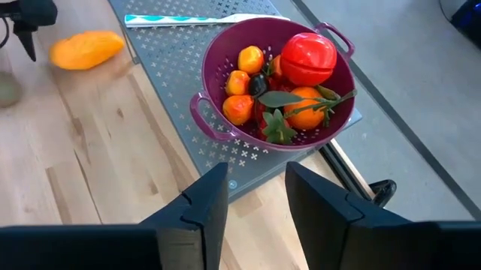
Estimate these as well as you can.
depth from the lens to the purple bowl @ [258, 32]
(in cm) 27.2 cm
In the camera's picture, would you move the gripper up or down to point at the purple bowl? up
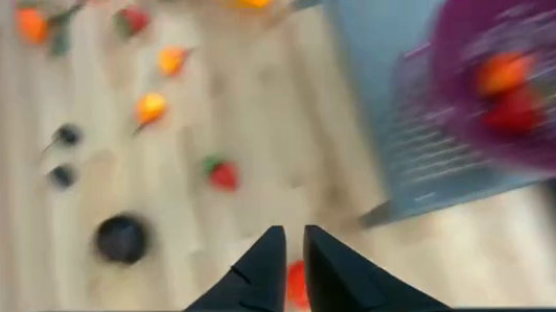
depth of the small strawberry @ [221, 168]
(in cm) 39.6 cm
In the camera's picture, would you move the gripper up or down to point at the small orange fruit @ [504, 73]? up
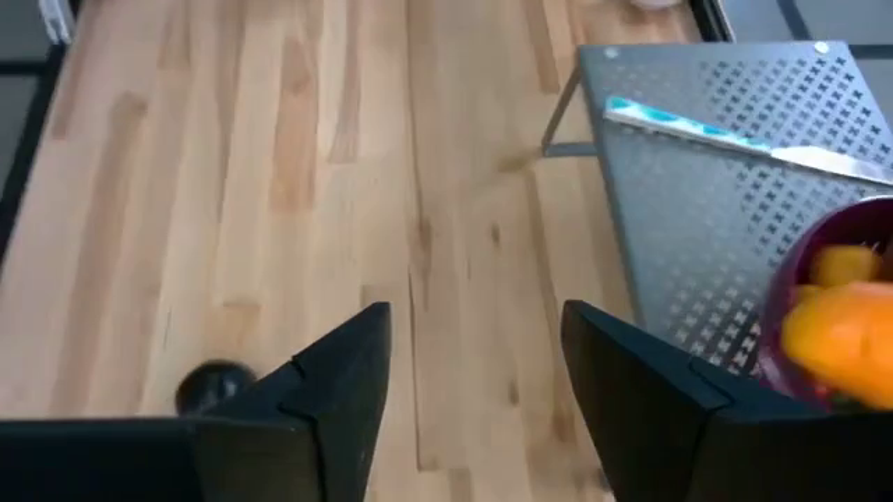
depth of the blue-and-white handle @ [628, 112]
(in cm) 31.0 cm
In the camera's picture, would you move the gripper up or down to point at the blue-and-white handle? up
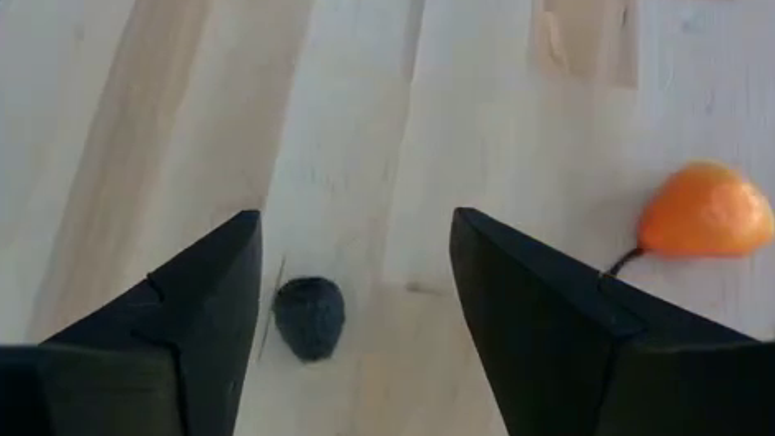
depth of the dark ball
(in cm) 16.7 cm
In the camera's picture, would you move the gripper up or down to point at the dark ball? down
